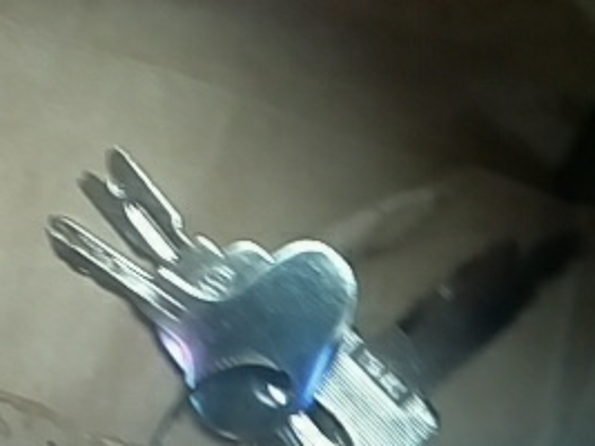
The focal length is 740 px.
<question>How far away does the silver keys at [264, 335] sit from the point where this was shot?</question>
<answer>0.122 m.</answer>
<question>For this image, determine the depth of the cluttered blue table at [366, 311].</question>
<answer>I don't see the cluttered blue table anywhere in the frame.</answer>
